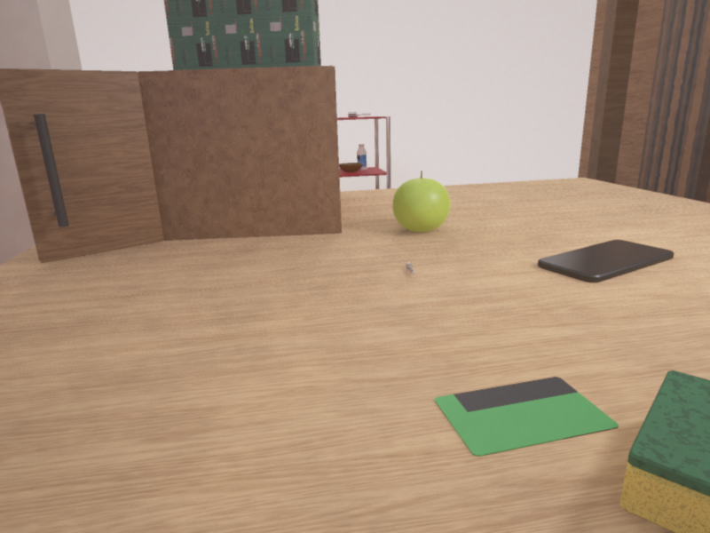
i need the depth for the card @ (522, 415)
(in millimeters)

271

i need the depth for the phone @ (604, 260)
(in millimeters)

508

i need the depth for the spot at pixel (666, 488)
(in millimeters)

191

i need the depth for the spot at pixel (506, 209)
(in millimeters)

818

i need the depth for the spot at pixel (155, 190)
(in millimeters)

652

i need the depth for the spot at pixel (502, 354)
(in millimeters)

341

